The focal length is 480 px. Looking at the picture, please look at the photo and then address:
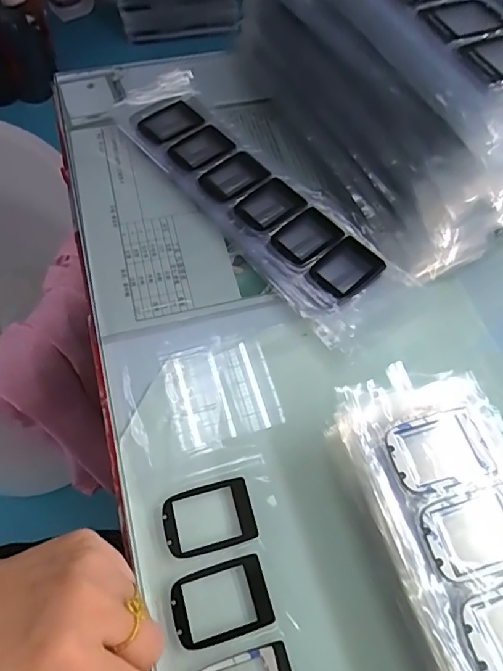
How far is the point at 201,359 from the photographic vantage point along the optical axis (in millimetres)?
331

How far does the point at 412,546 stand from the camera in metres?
0.230

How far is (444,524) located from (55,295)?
0.488m

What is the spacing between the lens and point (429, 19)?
31.6cm

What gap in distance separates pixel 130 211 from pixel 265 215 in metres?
0.108

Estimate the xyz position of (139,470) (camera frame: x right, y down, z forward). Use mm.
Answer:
(-68, 82, 293)

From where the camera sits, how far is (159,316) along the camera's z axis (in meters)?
0.346

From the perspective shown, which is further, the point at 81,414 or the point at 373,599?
the point at 81,414

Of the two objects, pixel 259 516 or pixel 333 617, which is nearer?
pixel 333 617

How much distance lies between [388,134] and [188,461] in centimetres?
25.7

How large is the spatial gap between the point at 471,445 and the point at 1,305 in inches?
36.09

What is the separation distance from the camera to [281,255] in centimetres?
36.3

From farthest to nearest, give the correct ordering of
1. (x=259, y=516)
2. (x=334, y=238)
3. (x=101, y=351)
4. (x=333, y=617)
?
(x=334, y=238)
(x=101, y=351)
(x=259, y=516)
(x=333, y=617)

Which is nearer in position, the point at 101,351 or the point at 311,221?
the point at 101,351

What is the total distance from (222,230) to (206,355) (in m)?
0.106

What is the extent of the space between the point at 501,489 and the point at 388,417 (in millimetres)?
65

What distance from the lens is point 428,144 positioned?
310 mm

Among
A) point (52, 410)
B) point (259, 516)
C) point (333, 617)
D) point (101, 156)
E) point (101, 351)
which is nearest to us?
point (333, 617)

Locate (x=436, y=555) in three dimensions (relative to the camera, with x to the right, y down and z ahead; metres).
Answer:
(0.087, 0.104, 0.227)

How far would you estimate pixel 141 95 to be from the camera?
1.437ft

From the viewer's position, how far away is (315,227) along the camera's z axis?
0.374 m

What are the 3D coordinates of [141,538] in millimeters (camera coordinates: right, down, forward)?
(-62, 115, 273)

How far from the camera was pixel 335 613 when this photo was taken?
255 mm
